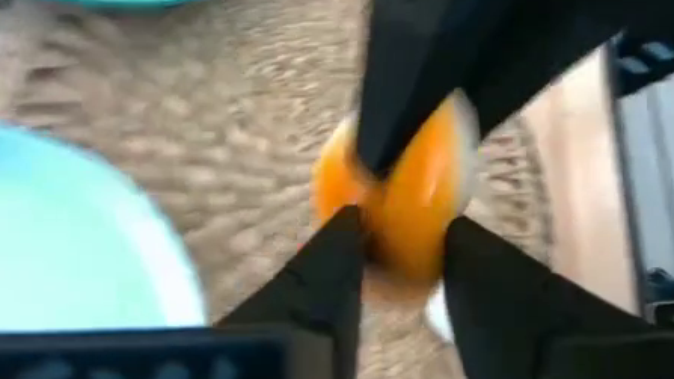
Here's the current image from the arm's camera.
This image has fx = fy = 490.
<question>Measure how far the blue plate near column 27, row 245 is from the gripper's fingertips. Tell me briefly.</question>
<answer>About 17cm.</answer>
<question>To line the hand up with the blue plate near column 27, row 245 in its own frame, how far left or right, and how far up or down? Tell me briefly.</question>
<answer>You'd move 14cm to the left and 5cm down.</answer>
